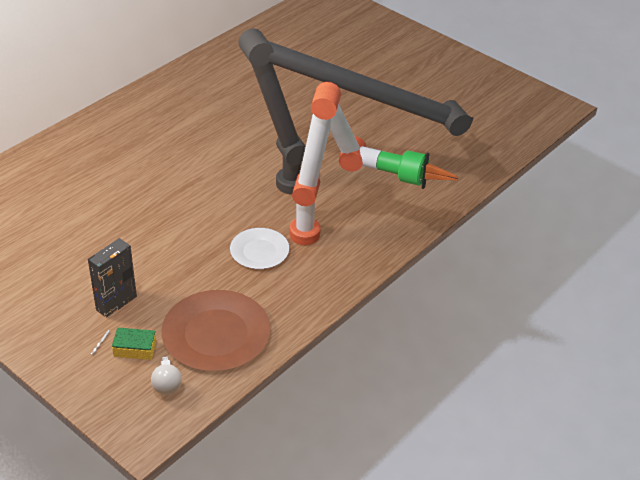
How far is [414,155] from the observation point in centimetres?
250.1

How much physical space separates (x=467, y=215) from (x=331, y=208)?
357 mm

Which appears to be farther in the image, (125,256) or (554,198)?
(554,198)

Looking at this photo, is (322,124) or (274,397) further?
(274,397)

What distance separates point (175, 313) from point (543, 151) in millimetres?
1169

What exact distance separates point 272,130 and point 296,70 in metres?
0.511

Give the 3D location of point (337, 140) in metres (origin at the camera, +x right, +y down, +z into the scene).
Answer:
(0.041, -0.234, 2.502)

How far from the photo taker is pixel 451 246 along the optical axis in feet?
11.870

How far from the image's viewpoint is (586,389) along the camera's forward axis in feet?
10.435

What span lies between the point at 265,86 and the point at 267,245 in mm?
397

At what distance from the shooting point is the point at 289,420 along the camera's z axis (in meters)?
3.062

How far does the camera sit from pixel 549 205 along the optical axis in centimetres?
379.0

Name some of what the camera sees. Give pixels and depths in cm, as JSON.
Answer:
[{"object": "sponge", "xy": [134, 343], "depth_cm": 237.1}, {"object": "box", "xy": [112, 277], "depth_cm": 241.7}]

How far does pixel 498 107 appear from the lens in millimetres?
3133

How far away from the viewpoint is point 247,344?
242.0 cm

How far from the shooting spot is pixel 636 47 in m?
4.565

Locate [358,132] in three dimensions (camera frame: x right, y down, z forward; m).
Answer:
(0.109, -0.305, 3.024)

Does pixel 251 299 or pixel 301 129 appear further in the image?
pixel 301 129
